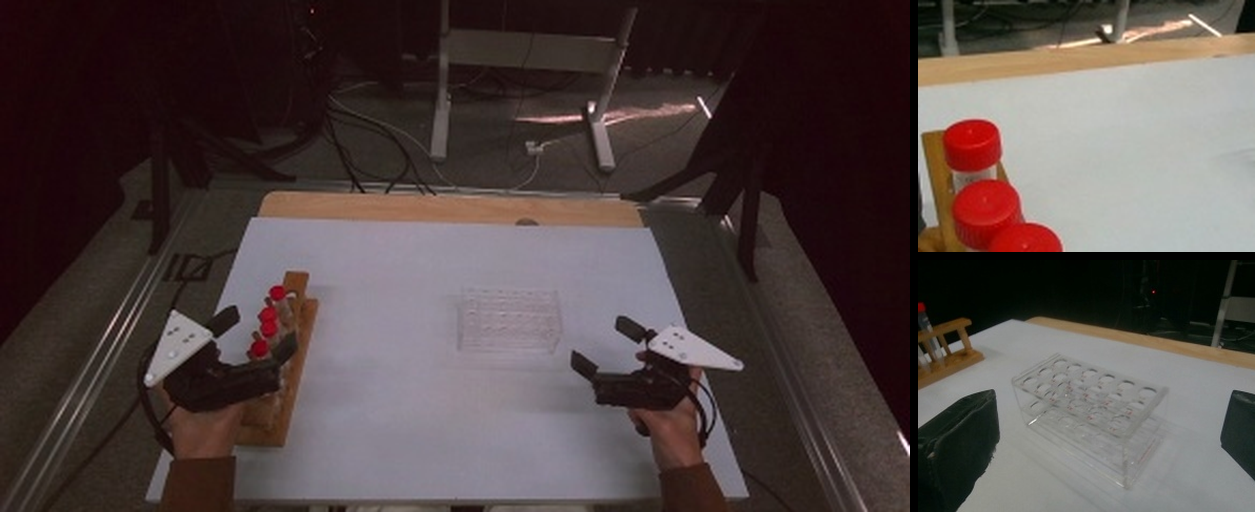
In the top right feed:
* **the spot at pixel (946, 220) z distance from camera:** 19.4 centimetres
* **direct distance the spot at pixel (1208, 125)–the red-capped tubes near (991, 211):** 33.9 centimetres
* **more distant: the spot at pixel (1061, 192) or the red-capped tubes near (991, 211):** The spot at pixel (1061, 192)
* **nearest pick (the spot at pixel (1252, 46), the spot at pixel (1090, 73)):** The spot at pixel (1090, 73)
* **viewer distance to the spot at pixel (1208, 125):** 44.0 centimetres
